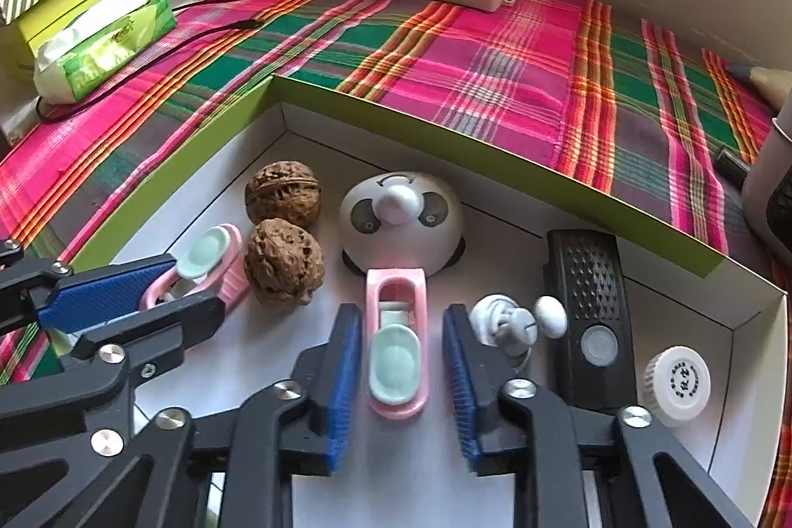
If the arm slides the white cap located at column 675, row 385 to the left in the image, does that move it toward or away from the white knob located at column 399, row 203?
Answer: Toward
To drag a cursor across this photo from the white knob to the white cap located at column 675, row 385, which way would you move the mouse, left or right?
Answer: Right
